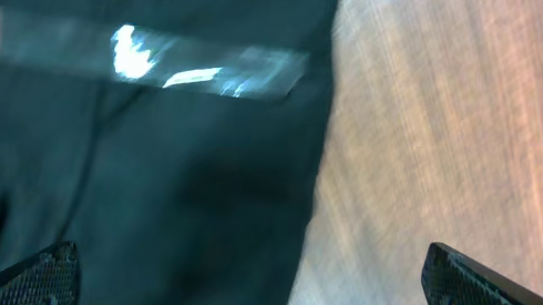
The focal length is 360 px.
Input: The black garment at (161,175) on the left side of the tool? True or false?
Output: true
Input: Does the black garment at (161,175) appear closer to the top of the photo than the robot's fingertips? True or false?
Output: true
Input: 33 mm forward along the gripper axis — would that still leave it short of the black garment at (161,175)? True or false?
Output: true
